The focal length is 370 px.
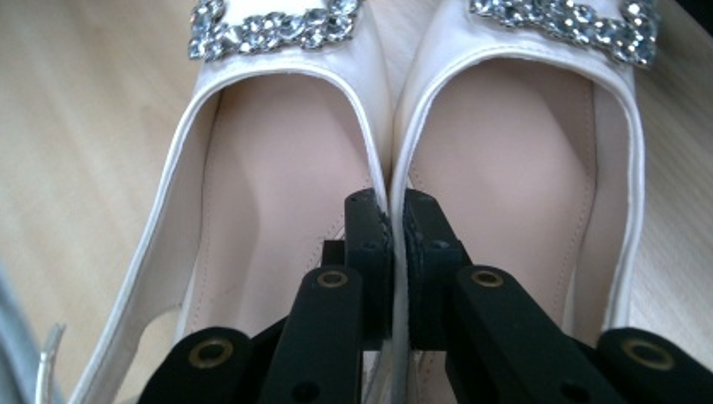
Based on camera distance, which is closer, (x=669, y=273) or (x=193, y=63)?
(x=669, y=273)

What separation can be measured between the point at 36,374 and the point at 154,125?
154mm

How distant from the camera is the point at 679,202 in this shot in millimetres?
153

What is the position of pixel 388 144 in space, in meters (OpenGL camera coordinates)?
(0.013, 0.024, -0.151)

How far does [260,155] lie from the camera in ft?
0.582

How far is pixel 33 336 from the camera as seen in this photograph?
20.9 cm

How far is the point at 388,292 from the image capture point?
3.23 inches

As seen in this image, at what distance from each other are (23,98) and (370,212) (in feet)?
0.808

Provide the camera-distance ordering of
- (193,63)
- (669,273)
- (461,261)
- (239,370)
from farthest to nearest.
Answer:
(193,63) > (669,273) > (461,261) > (239,370)

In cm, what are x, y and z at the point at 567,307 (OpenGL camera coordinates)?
(8.9, -4.5, -15.6)

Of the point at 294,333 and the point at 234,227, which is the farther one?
the point at 234,227

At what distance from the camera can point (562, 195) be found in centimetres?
15.8

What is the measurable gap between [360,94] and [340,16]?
0.086ft

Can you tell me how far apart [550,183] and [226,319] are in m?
0.162

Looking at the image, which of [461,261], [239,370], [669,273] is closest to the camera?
[239,370]

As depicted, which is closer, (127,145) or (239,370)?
(239,370)

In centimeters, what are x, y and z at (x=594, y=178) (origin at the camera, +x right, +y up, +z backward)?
(10.0, 1.0, -15.4)

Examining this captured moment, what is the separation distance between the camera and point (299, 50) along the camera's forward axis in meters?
0.125

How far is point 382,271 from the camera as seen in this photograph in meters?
0.080

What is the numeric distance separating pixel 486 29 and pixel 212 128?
0.126 meters

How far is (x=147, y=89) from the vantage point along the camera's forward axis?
0.204 metres

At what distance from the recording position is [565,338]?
0.056 m

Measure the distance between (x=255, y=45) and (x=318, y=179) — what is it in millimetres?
68
